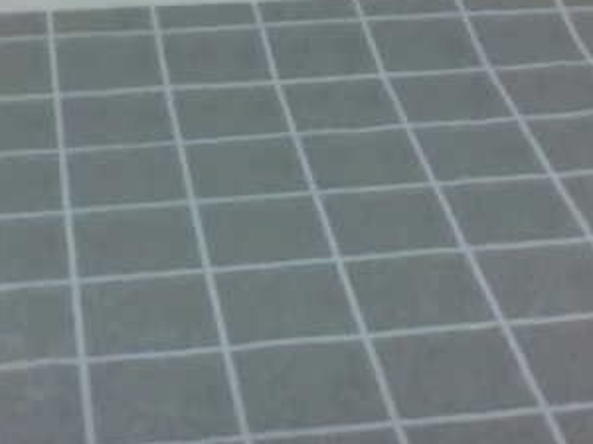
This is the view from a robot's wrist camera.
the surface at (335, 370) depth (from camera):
16.2 in.
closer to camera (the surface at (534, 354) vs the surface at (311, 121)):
The surface at (534, 354).
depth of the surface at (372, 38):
22.4 in.
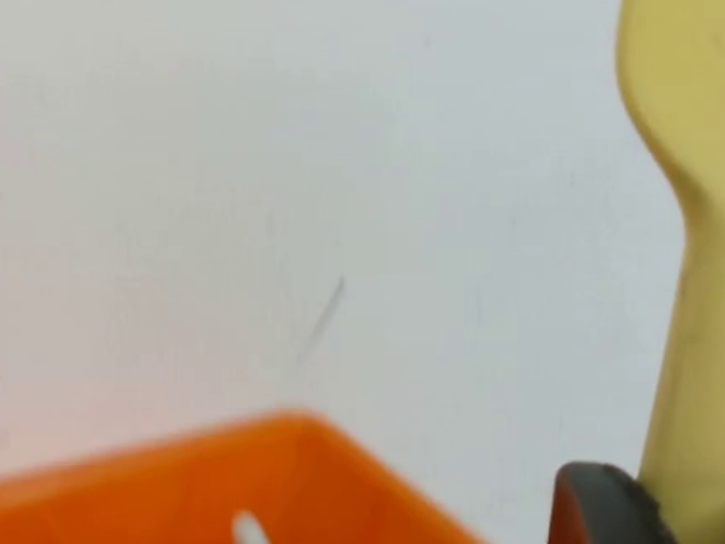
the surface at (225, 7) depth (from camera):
11.2 in.
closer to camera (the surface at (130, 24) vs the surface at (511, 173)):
The surface at (130, 24).
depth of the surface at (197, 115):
11.5 in.
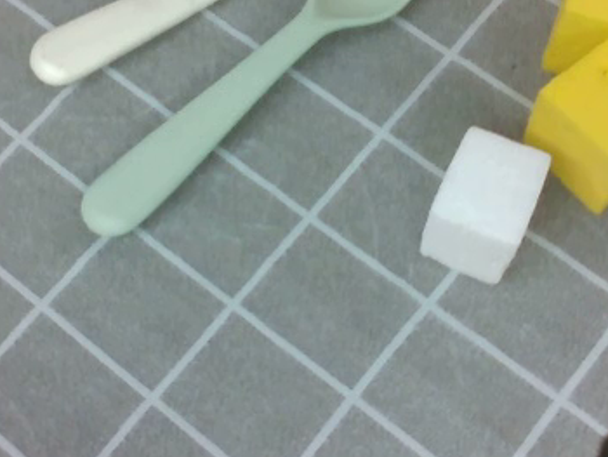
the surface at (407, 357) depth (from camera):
13.1 in.
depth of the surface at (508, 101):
14.3 in.
